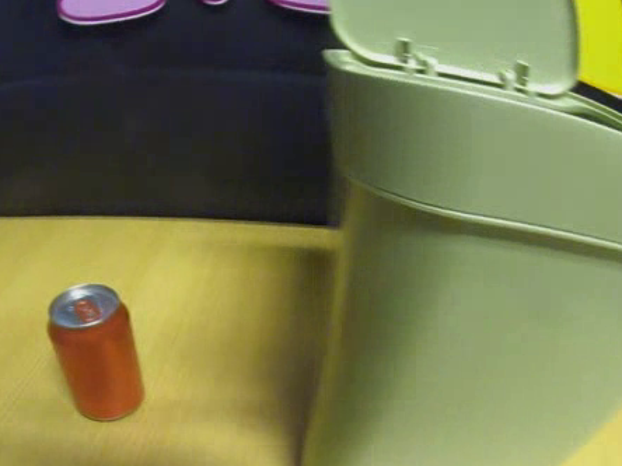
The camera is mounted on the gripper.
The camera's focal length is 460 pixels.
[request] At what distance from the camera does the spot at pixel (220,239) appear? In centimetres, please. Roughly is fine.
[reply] ~57cm
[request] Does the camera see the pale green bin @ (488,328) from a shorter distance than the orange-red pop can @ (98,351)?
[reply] yep
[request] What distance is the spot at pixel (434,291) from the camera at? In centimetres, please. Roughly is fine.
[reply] ~16cm
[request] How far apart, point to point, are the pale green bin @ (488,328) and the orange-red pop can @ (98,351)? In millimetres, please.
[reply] ~242mm
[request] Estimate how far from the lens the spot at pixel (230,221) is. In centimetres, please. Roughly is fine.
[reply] ~61cm
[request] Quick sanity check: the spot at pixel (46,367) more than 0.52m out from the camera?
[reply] nope
